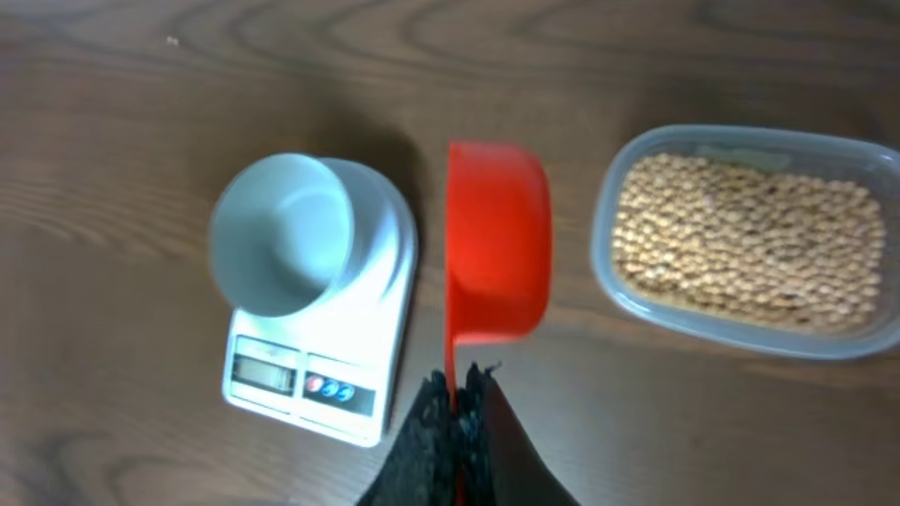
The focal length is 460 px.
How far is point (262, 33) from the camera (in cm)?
46.7
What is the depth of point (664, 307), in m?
0.258
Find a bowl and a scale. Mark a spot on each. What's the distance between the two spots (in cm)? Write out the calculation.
Bowl: pixel (826, 156), depth: about 25.0 cm
Scale: pixel (311, 359), depth: about 37.1 cm
Gap across the image: about 34.9 cm
Depth gap = 37.1 - 25.0 = 12.1 cm
Straight-line distance = sqrt(gap across the image^2 + depth gap^2) = sqrt(34.9^2 + 12.1^2) = 36.9 cm
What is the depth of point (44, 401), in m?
0.476
